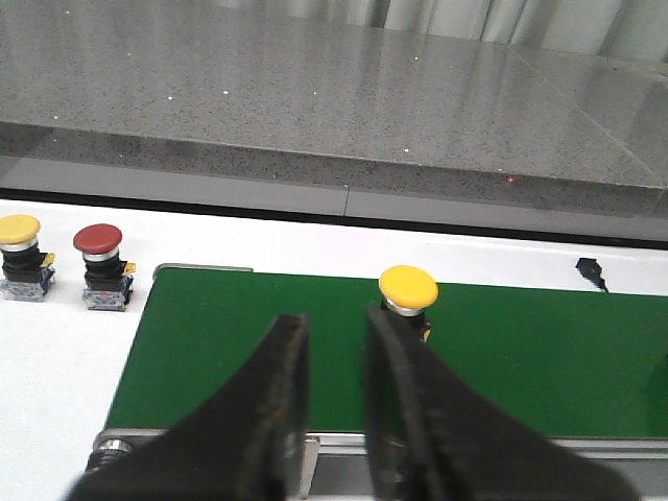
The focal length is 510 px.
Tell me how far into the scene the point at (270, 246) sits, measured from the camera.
58.2 cm.
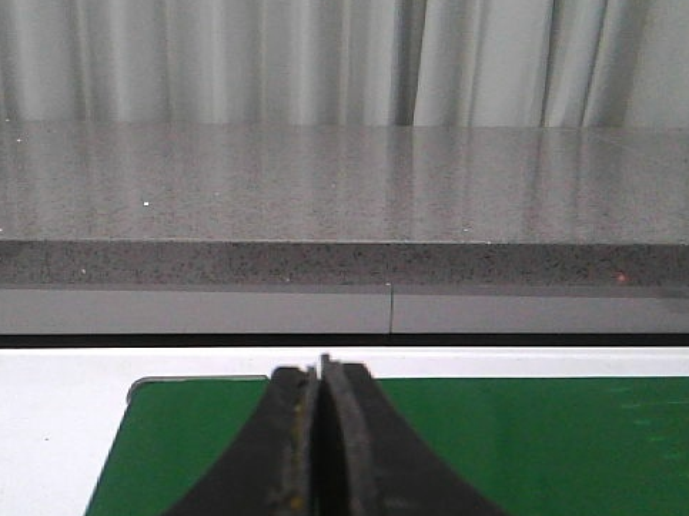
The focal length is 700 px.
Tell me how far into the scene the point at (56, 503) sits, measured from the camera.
40.8 cm.
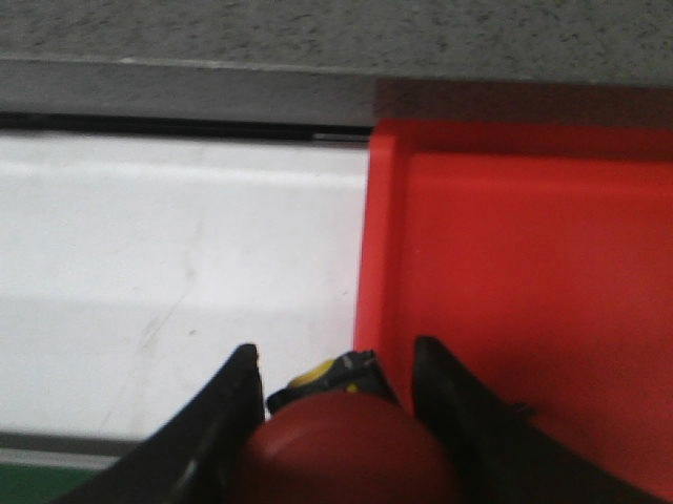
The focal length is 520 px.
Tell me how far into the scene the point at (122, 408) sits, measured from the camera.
28.2 cm.
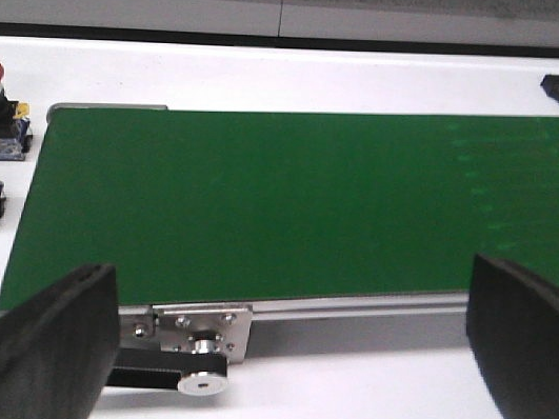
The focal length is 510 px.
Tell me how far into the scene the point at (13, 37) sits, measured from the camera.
50.5 cm.
